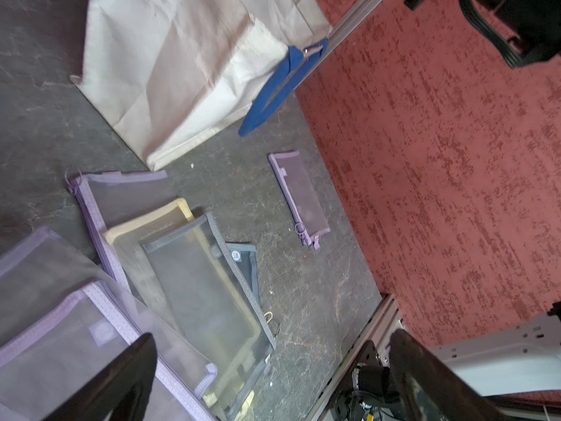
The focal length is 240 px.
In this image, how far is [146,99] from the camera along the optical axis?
310 mm

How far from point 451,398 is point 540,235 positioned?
681mm

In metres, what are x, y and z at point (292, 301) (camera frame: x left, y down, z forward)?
(-0.021, 0.161, 0.448)

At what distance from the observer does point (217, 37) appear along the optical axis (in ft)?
0.736

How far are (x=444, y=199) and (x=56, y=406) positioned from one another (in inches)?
29.90

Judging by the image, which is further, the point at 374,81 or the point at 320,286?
the point at 374,81

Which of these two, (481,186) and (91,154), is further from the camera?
(481,186)

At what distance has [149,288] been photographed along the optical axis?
274 millimetres

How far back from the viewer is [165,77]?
275 millimetres

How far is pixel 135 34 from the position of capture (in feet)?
0.831

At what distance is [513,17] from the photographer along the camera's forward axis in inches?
7.35

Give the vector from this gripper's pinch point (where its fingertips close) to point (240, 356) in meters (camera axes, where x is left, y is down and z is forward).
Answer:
(0.055, 0.145, 0.240)

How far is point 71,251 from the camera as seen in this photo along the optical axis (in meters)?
0.218

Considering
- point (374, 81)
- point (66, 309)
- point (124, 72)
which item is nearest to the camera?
point (66, 309)

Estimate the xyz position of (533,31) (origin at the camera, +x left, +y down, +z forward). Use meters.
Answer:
(-0.192, -0.128, 0.184)

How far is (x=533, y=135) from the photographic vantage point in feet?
1.645

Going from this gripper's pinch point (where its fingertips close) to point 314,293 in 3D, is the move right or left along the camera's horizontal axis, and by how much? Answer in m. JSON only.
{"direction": "right", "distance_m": 0.073}

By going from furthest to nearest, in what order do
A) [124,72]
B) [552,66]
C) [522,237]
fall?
1. [522,237]
2. [552,66]
3. [124,72]

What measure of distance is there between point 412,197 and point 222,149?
1.715 feet

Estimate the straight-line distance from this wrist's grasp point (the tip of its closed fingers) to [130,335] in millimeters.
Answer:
200

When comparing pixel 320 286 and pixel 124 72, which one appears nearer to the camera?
pixel 124 72

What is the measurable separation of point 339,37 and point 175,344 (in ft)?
2.670

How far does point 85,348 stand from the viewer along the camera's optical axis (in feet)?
0.676

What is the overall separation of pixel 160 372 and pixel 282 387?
217 mm

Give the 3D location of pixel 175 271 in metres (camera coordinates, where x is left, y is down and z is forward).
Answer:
(0.138, 0.075, 0.308)

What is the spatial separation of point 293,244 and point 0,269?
0.411 metres

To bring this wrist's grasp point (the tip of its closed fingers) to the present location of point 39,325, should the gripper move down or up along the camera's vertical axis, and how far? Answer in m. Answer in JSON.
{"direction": "down", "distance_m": 0.038}
